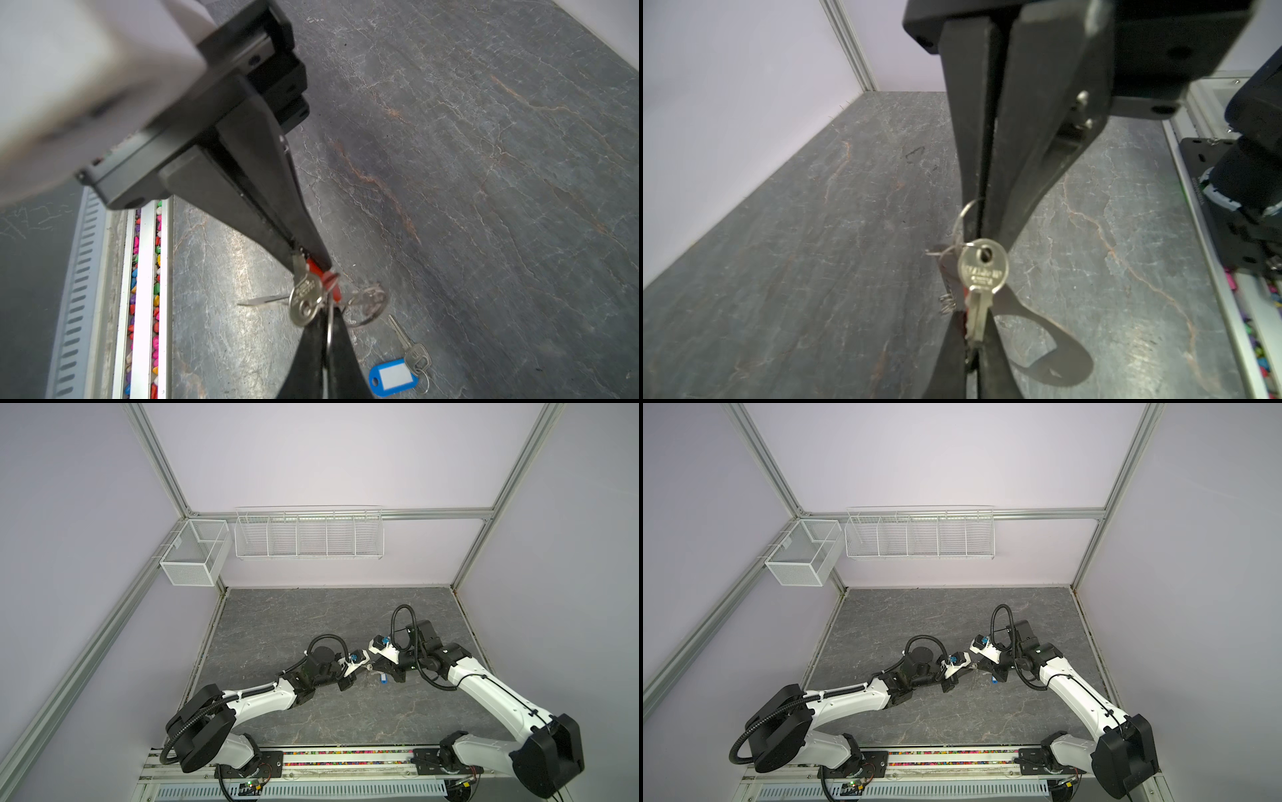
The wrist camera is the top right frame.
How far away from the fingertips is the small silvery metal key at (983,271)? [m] roughly 0.032 meters
